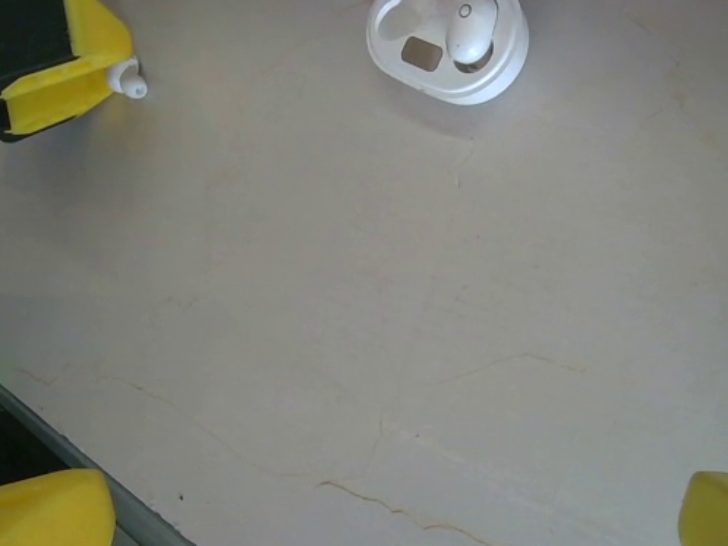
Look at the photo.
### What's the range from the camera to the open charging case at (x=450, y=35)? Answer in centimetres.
Estimated at 18.4 cm.

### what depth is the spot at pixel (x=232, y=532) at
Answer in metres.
It's 0.257 m away.

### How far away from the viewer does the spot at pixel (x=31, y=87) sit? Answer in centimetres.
Its depth is about 25.6 cm.

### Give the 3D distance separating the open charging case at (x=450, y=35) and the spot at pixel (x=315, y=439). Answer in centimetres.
Around 15.8 cm, point to point.

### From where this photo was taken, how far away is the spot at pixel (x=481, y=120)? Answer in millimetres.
Somewhere near 201 mm.

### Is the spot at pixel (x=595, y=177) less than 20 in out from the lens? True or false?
True

